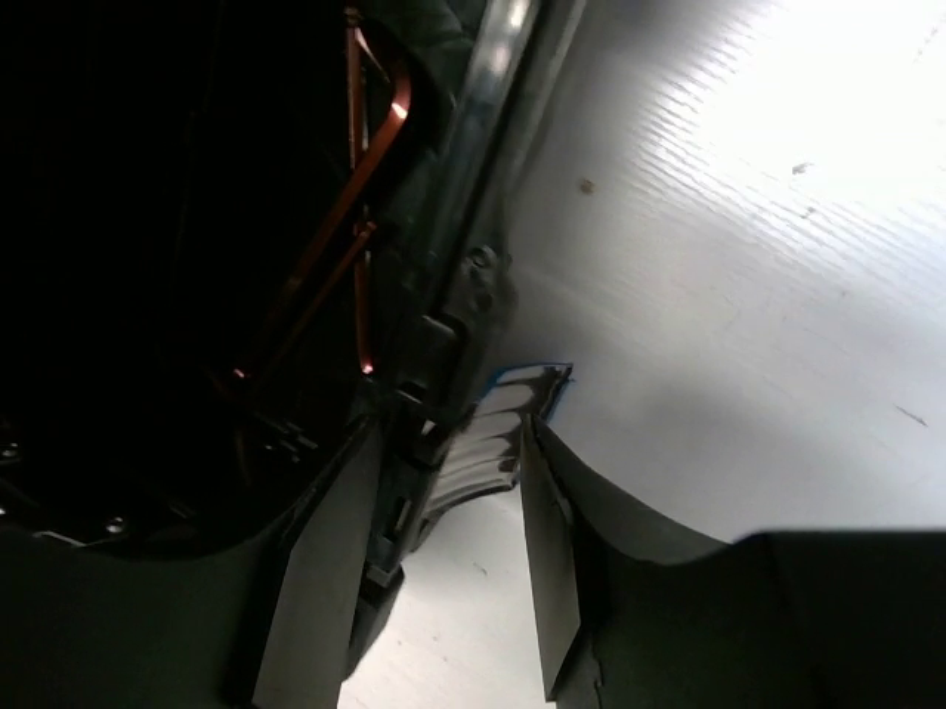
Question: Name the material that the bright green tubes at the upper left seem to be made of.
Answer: The tubes are copper-coloured, not green.

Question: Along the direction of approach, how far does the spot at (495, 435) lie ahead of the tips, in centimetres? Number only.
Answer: 3.9

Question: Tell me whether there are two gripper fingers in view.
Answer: Yes, two dark gripper fingers reach up from the bottom of the photo.

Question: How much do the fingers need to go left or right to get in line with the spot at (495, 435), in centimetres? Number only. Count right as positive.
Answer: 1.5

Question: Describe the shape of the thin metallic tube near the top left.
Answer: It is long and narrow, with a bend near its upper end.

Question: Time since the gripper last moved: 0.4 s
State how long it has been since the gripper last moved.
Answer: 0.4 s

